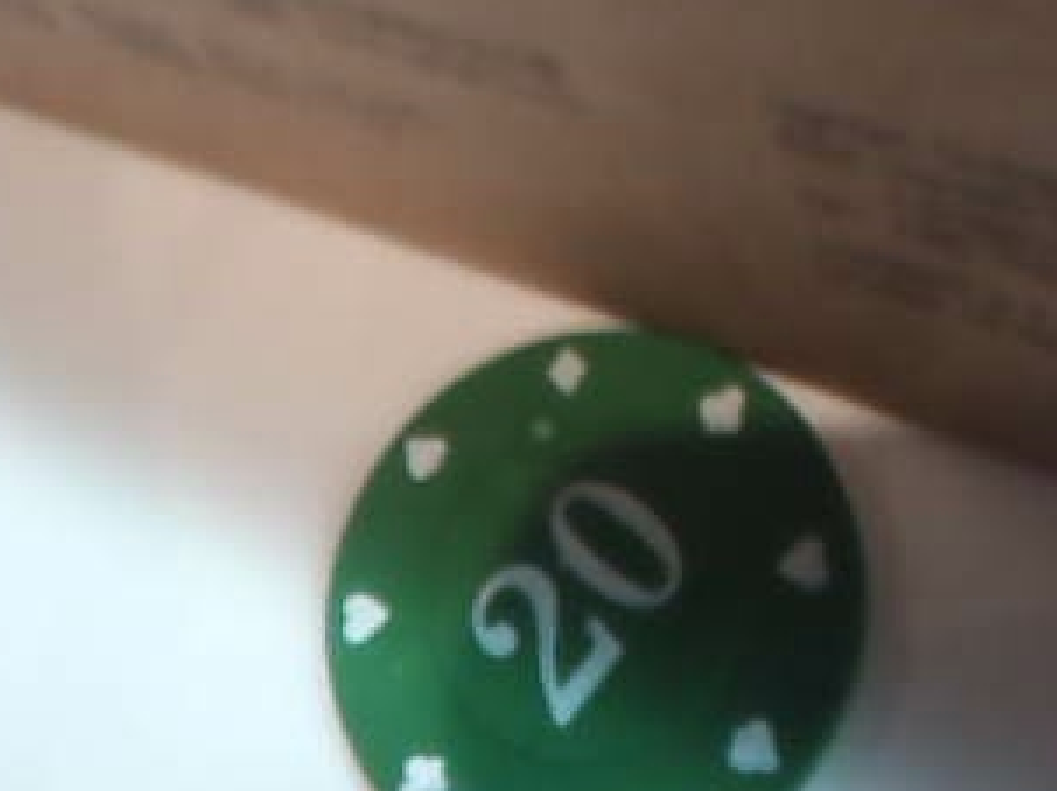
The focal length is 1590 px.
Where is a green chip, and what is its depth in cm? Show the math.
Pixel: (596, 589)
Edge pixels: (380, 465), (825, 743)
Size in pixels = √((825 - 380)² + (743 - 465)²) = 525 px
True size ≈ 3.8 cm
Depth = focal length × true size / size in pixels = 1590 × 3.8 / 525 = 11.5 cm
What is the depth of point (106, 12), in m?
0.111
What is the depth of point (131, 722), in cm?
11.8
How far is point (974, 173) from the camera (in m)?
0.074
